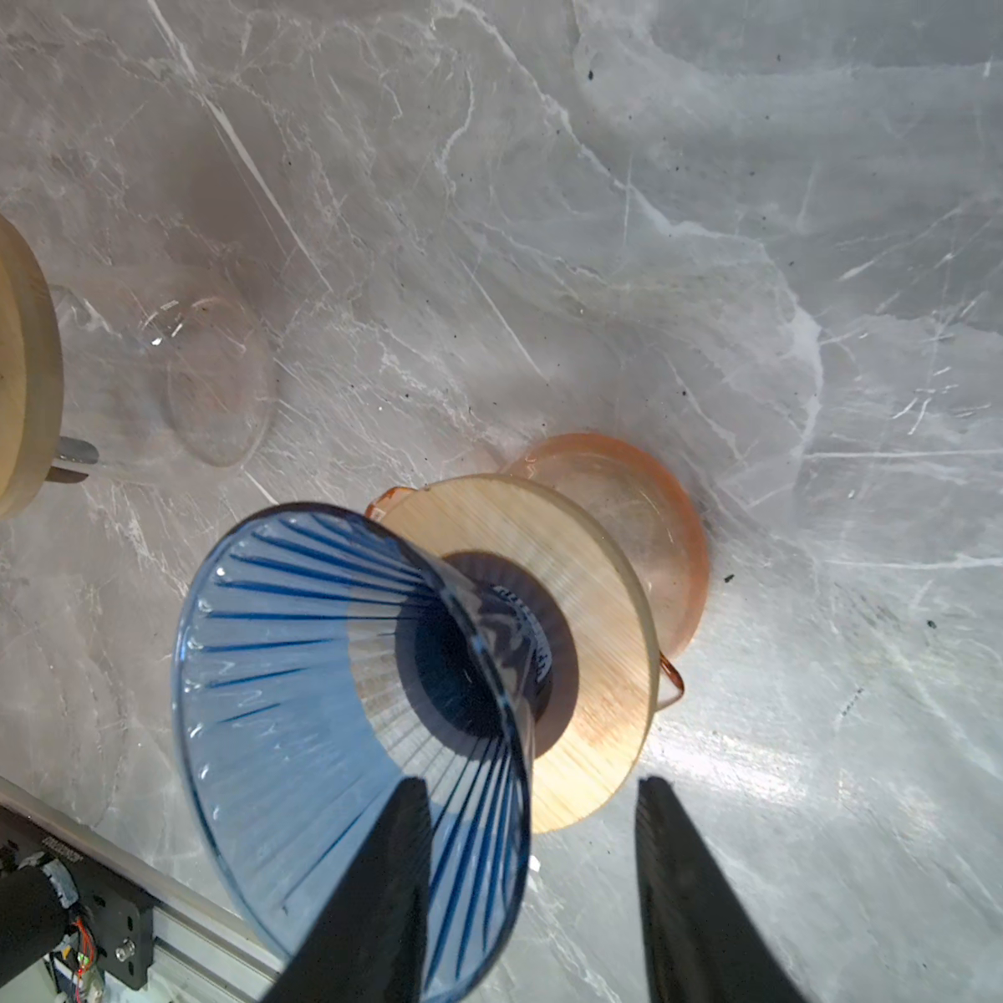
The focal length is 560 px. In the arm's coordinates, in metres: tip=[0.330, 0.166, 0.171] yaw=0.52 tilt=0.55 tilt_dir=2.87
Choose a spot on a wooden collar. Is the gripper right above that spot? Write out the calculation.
Wooden collar: pixel (17, 360)
Spot straight below the gripper: (623, 673)
Error right in the image ~ -0.214 m
Error up in the image ~ 0.083 m
Image right, in the arm's axes = (cos(yaw), sin(yaw)) = (cos(0.52), sin(0.52)) = (0.868, 0.497)
Image up, in the arm's axes = (-sin(yaw), cos(yaw)) = (-0.497, 0.868)
Move = error right * image right + error up * image up = -0.214 * (0.868, 0.497) + 0.083 * (-0.497, 0.868) = (-0.227, -0.034) m
Target = tip + move = (0.330, 0.166) + (-0.227, -0.034) = (0.103, 0.132) m
Distance to move = sqrt((-0.227)**2 + (-0.034)**2) = 0.230 m
Lined up (within 0.02 m)? 0.230 >= 0.02, so no
